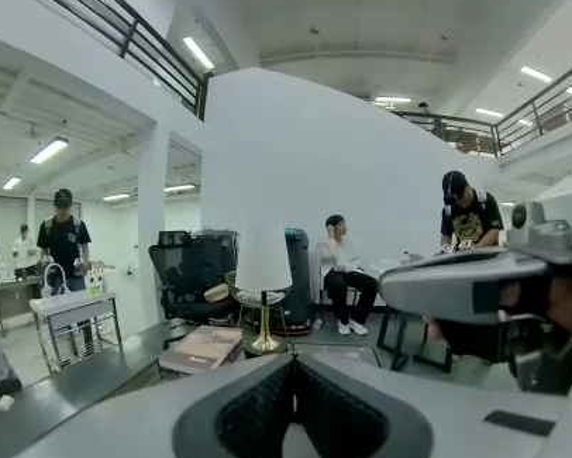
How far from the camera would you say the point at (x=296, y=161) is (metres)? Digits only. -> 2.79
How far from the camera would you say the point at (x=131, y=106) is (metres)? Digits only. -> 1.76
How far from the camera would you say the point at (x=127, y=330) is (metres)? Digits only. -> 2.25
How far from the camera would you say the point at (x=437, y=179) is (metres)? Digits only. -> 2.44
How far from the camera would you say the point at (x=440, y=89) is (metres)? Digits only. -> 5.52
How far from the camera would you say the point at (x=355, y=286) is (metres)? Digits only. -> 2.09
Between the point at (x=355, y=286) and the point at (x=131, y=106), how far is it (metres)? Digits only. -> 2.97
How far off is the point at (x=154, y=320) from whoever took this picture (metres)? Digits only. -> 2.07
